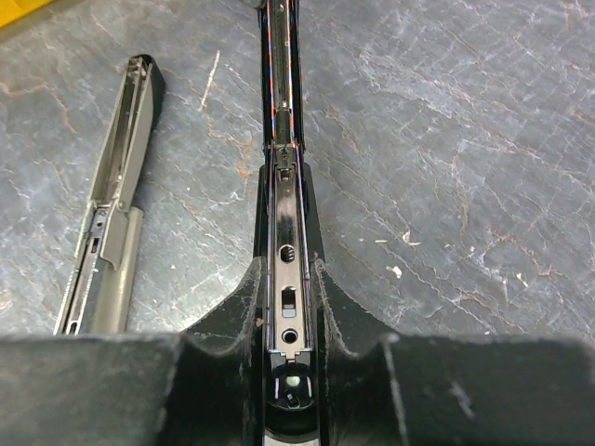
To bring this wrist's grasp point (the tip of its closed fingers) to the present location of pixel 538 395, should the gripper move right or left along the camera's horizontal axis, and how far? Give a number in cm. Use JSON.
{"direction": "right", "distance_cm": 2.3}

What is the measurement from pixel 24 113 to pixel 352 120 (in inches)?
12.10

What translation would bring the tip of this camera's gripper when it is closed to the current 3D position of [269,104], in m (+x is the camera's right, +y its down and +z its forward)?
(-0.013, -0.085, 0.053)

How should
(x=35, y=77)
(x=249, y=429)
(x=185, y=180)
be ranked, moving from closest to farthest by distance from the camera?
1. (x=249, y=429)
2. (x=185, y=180)
3. (x=35, y=77)

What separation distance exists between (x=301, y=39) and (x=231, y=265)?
21.5 cm

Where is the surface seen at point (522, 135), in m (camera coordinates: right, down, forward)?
(0.166, -0.064, 0.262)

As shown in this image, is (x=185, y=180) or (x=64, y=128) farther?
(x=64, y=128)

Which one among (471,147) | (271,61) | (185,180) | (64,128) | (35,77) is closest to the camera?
(271,61)

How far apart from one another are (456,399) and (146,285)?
0.849ft

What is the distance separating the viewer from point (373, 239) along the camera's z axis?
0.249 metres

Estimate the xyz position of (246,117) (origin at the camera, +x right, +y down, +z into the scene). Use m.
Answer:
(-0.041, -0.088, 0.302)

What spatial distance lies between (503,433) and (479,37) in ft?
1.148

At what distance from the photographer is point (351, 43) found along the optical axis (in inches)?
12.51

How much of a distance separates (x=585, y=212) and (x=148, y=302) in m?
0.300

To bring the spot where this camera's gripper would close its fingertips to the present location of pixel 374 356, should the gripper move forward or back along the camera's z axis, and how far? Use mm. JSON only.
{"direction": "back", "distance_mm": 108}

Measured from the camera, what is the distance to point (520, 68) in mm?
284

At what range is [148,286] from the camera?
25.8 centimetres

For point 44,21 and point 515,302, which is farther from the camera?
point 44,21

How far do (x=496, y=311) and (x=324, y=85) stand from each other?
0.701 feet

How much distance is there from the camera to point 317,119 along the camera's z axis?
0.958 feet

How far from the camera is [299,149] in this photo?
18.8 cm

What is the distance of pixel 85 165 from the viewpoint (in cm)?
30.7

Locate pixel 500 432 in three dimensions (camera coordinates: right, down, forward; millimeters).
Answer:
(17, 17, 30)

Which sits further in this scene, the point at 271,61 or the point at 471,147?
the point at 471,147

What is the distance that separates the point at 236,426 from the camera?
60 mm

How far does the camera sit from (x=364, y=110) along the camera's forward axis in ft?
0.949

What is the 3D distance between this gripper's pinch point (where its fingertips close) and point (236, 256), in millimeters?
115
